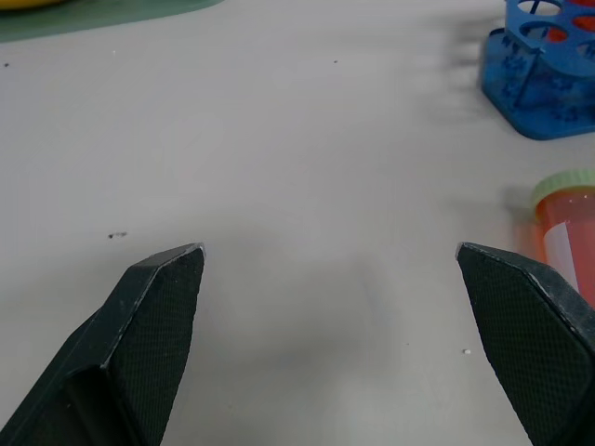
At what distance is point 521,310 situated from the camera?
0.240ft

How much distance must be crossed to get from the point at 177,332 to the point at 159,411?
16mm

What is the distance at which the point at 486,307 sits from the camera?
0.088 meters

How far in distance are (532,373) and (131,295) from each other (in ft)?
0.253

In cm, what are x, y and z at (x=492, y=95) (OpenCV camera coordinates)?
(13.2, -8.8, 24.9)

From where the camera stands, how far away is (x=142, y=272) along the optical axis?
7.3 centimetres

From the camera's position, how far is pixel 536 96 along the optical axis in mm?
232

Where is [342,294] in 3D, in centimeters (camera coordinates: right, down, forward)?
(1.9, 3.0, 15.9)

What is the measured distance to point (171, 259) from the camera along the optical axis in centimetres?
8.1

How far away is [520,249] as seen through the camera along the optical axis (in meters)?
0.175

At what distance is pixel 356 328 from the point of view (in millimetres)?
149

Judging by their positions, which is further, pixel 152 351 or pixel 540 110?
pixel 540 110

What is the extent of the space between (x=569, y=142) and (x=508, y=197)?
0.071m

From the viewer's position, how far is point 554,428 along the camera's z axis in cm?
6.4

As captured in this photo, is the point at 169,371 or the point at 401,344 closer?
the point at 169,371

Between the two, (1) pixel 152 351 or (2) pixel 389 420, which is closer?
(1) pixel 152 351

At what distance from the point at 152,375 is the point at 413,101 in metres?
0.244

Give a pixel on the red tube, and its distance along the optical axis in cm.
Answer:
[567, 223], 15.9 cm
